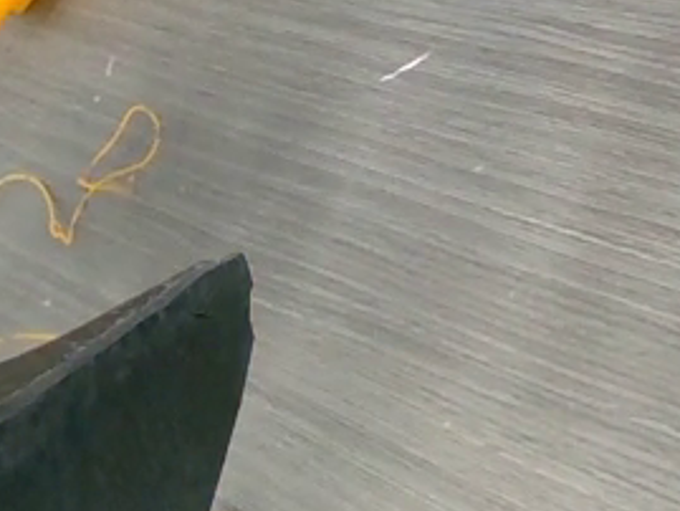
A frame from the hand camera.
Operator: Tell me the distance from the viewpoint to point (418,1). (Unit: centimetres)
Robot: Around 45.5 centimetres.
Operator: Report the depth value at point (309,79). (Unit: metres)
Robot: Around 0.485 metres.
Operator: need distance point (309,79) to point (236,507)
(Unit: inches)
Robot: Around 7.1 inches.
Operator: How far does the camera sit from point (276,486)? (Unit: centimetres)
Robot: Around 45.1 centimetres.
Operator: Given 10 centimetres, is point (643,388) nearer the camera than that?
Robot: No.
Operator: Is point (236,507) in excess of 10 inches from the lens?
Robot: Yes.
